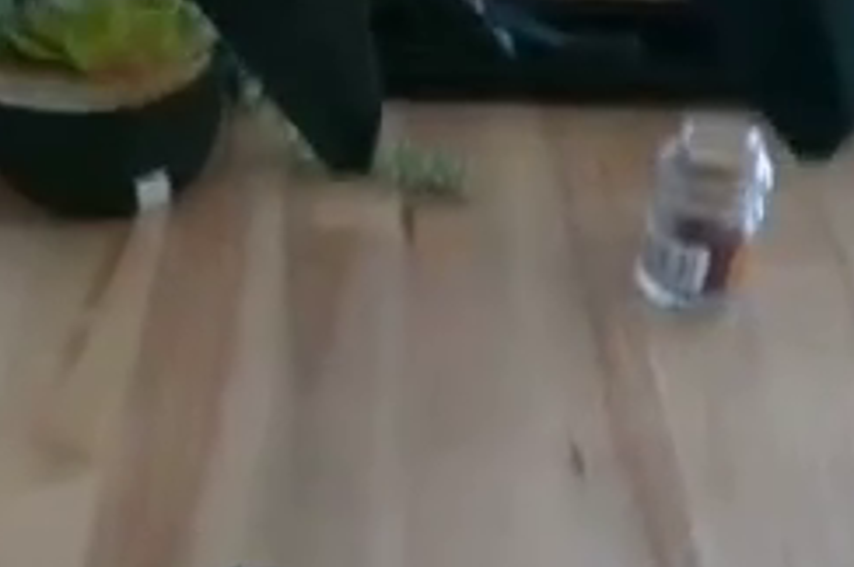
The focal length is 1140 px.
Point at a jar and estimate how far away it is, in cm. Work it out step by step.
Location: (719, 173)
Opposite edges: (689, 307), (724, 122)
Apparent span = √((724 - 689)² + (307 - 122)²) = 188 px
Real span ≈ 6.6 cm
Depth = focal length · real span / apparent span = 1140 · 6.6 / 188 = 40.0 cm
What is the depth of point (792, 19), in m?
0.138
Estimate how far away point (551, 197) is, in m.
0.464
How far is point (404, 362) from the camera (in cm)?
39.0
